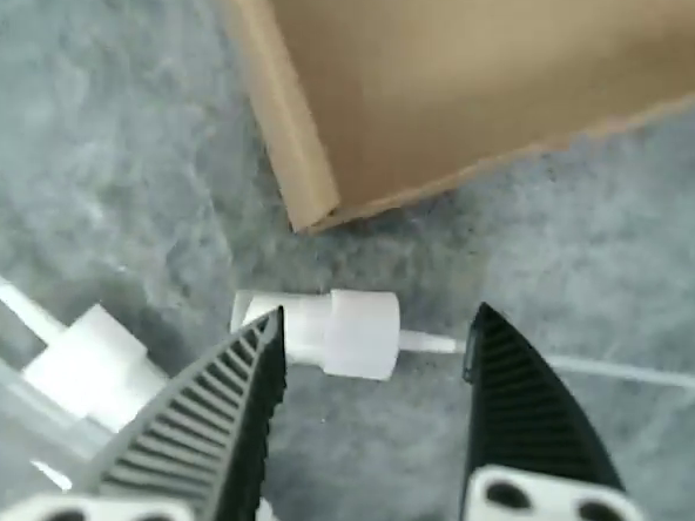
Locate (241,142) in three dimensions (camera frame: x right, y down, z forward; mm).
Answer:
(-30, -33, 147)

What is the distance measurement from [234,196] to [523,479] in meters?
0.102

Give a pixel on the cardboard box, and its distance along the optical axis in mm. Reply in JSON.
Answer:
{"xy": [461, 78], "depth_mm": 158}

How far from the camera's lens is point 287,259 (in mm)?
147

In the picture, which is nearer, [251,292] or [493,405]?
[493,405]

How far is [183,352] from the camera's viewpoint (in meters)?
0.141

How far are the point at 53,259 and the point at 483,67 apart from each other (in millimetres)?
132

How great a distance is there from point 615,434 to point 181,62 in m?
0.169

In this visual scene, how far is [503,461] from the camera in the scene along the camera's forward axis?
81 mm

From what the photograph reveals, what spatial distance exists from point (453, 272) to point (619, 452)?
0.253 ft

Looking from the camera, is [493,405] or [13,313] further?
[13,313]

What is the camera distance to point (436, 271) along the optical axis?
0.503 feet

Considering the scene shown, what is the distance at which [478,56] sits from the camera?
0.523 feet

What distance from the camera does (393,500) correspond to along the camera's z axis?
148 mm

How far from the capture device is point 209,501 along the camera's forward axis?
0.075 m

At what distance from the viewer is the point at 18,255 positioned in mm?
137

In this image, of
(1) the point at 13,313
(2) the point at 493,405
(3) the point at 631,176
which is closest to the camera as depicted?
(2) the point at 493,405

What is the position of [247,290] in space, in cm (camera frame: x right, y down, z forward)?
(-2.7, 0.8, 14.4)
